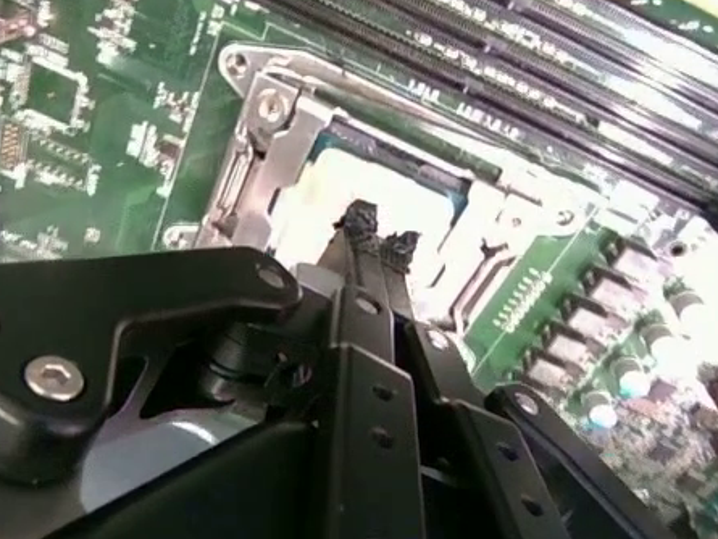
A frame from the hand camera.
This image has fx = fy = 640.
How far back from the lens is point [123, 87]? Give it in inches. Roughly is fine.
~7 inches
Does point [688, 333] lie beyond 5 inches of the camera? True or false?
true
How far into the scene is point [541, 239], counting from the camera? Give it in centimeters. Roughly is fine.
~18 centimeters
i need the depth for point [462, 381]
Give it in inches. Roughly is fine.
~5 inches
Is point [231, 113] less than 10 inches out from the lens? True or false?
true
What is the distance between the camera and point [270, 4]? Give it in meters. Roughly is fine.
~0.15 meters
